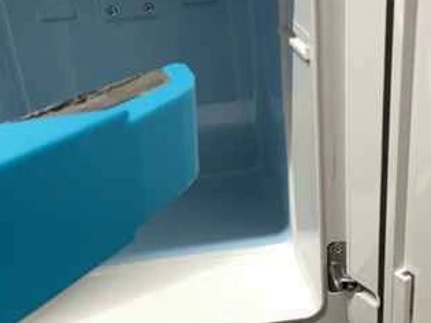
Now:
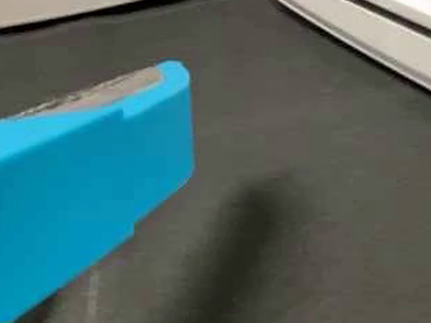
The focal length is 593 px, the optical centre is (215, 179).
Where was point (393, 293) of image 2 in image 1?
out of view
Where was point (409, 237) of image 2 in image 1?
out of view
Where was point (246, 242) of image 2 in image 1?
out of view
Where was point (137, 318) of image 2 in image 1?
out of view
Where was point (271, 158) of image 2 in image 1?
out of view
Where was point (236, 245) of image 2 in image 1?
out of view
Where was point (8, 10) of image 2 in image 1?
out of view
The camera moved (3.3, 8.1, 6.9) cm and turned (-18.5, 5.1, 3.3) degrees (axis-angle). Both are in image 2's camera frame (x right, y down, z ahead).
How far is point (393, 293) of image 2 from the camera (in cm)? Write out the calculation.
In image 1: out of view, so can't triangulate
Estimated depth ≈ 18.8 cm
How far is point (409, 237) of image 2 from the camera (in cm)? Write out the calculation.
In image 1: out of view, so can't triangulate
Estimated depth ≈ 20.1 cm
